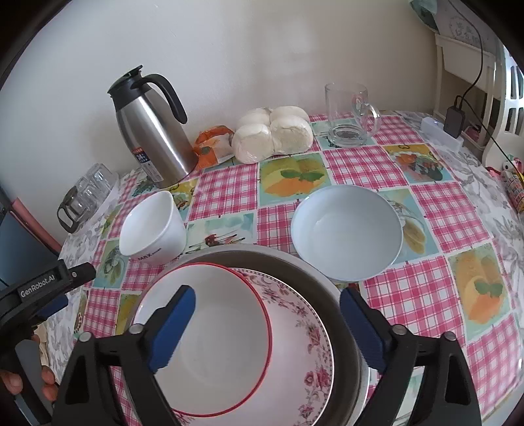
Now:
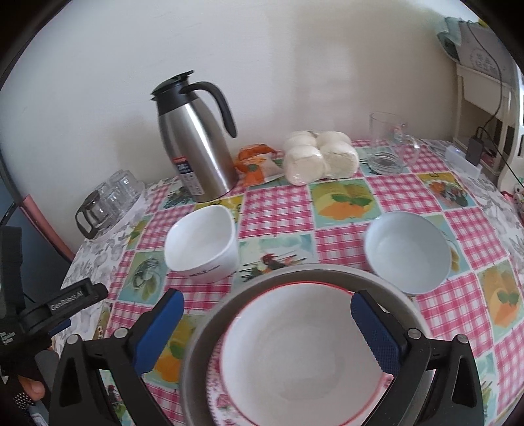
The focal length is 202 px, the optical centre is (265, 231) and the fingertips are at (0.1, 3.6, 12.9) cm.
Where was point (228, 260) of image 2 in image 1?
[169, 243]
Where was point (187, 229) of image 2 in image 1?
[141, 216]
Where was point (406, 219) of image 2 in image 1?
[351, 193]
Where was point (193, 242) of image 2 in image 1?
[147, 227]
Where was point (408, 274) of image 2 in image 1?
[349, 255]
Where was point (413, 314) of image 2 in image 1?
[334, 299]
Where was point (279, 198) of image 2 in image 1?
[229, 178]
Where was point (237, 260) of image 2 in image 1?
[182, 242]
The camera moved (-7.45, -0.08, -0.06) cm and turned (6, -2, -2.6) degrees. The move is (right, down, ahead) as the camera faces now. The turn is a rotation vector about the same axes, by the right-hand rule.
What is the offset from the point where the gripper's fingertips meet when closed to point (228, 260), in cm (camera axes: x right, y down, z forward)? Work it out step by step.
Match in image 1: (169, 243)
Lens distortion: too large to triangulate
Estimated depth ≈ 25.0 cm
Right of the camera ≈ -4.7 cm
Down from the camera ≈ 3.8 cm
From the fingertips = (right, down, depth) - fingertips = (-4.7, 3.8, 25.0) - (0.1, 3.6, 12.9) = (-4.8, 0.2, 12.1) cm
Would the fingertips close on that exact spot? no
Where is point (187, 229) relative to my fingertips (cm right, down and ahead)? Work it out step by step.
Match in image 1: (141, 216)
Lens distortion: too large to triangulate
Estimated depth ≈ 30.2 cm
Right of the camera ≈ -12.4 cm
Down from the camera ≈ -0.2 cm
From the fingertips = (right, down, depth) - fingertips = (-12.4, -0.2, 30.2) - (0.1, 3.6, 12.9) = (-12.5, -3.8, 17.3) cm
Would the fingertips close on that exact spot? no
